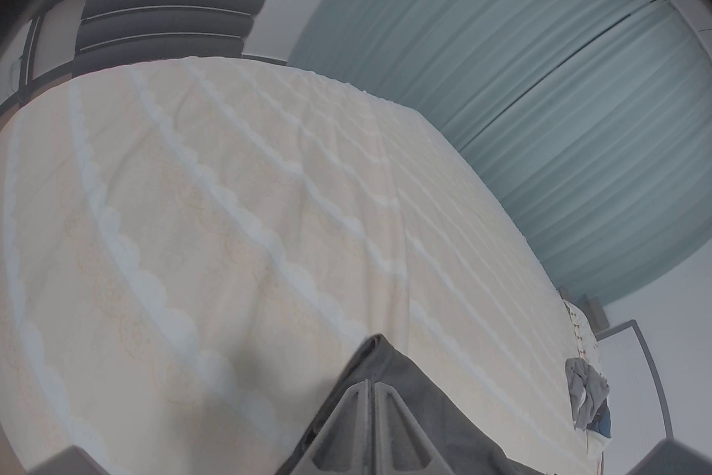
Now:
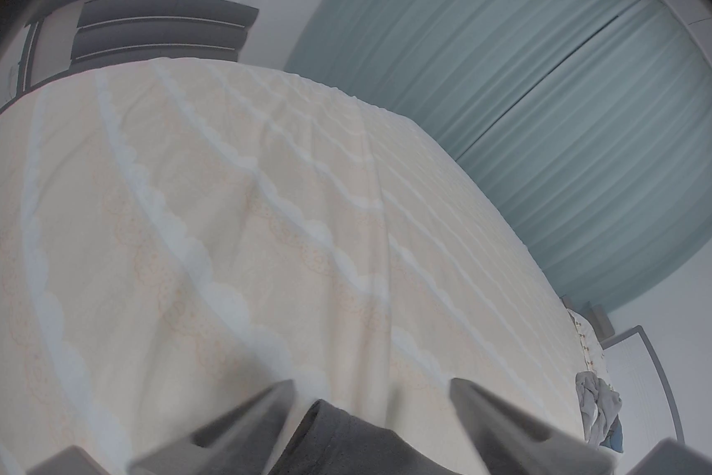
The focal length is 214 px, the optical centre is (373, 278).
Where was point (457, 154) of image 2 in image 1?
[461, 145]
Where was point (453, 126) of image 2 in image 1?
[459, 117]
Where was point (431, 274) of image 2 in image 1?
[436, 260]
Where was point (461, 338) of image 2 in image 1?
[459, 311]
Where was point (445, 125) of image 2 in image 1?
[452, 115]
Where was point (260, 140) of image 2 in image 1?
[297, 145]
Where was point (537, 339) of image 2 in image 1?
[528, 322]
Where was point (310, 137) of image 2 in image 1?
[336, 140]
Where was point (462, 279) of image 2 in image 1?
[461, 265]
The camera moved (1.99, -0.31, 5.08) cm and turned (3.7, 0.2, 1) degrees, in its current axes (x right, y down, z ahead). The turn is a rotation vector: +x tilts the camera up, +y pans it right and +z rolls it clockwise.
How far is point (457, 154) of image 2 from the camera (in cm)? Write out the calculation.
Same point in image 1: (461, 145)
Lens distortion: too large to triangulate
Depth by eye ~ 119.6 cm
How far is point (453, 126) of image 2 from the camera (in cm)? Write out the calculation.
Same point in image 1: (459, 117)
Lens distortion: too large to triangulate
Depth by eye ~ 112.3 cm
